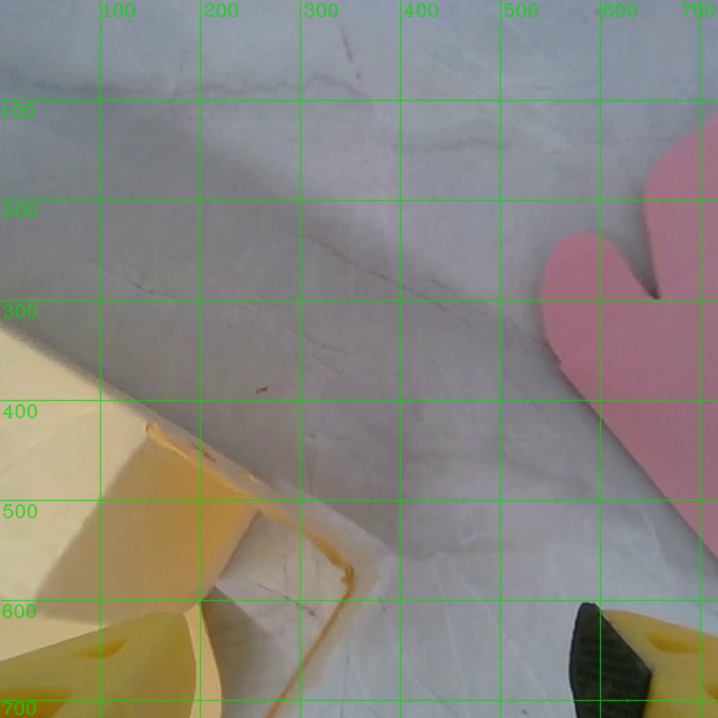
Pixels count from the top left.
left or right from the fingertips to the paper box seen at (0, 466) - Left.
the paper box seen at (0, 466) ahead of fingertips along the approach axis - 2.9 cm.
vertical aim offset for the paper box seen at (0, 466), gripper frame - Up 1.2 cm.
